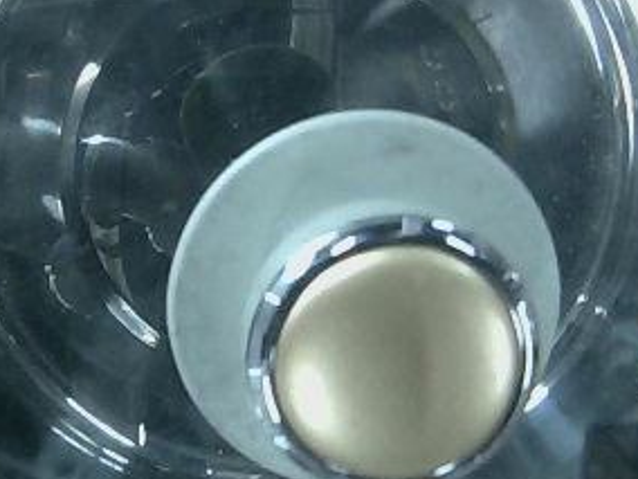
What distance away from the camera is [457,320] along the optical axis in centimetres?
15.9

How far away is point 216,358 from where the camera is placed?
181 millimetres

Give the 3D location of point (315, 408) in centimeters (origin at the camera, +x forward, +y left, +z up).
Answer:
(15.9, 0.1, -2.5)

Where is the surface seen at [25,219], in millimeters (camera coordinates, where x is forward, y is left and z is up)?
(298, 85, 6)

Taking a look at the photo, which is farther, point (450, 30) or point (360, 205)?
point (450, 30)

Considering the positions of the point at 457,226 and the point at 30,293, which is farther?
the point at 30,293

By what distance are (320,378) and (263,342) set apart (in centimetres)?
1.0

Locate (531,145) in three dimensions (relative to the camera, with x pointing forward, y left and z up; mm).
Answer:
(301, -58, 26)

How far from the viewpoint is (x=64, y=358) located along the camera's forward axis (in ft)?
1.013

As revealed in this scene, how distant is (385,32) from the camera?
31.1cm

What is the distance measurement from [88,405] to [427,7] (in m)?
0.153

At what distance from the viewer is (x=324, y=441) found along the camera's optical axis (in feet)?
0.528

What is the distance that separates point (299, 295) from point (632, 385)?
15.0cm

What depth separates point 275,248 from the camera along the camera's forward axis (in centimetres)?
16.9

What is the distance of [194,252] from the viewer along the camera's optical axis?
178 millimetres

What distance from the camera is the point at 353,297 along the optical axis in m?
0.157

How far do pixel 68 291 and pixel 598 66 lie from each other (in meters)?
0.162

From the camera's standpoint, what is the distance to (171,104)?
0.313 meters

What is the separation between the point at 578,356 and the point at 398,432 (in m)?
0.149

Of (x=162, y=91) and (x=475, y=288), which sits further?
(x=162, y=91)

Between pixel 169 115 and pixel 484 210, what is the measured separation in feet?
0.519
